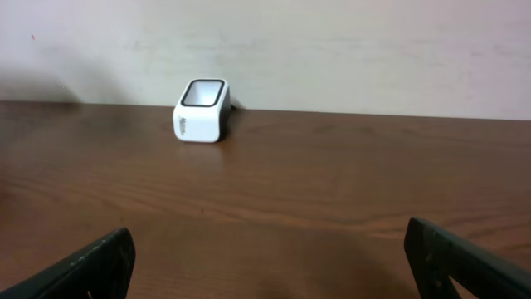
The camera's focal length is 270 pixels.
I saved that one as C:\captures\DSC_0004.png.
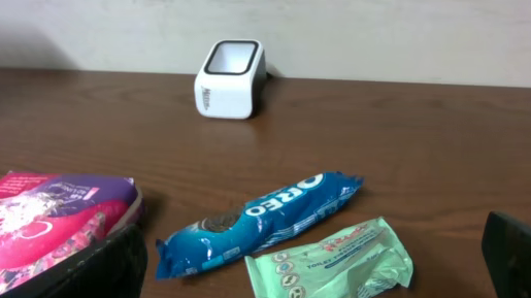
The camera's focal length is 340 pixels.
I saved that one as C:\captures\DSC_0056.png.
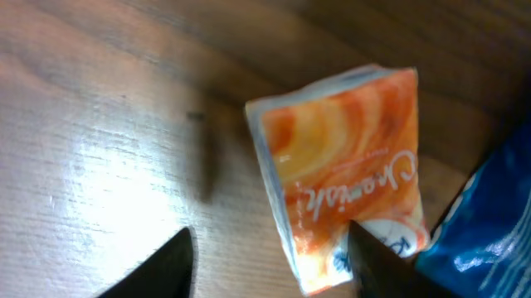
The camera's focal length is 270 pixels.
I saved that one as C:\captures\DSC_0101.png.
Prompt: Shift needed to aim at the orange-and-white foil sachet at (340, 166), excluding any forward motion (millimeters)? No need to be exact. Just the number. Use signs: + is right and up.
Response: [25, 29]

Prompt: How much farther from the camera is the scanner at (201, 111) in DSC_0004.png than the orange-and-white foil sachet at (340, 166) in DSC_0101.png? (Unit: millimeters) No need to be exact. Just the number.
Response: 389

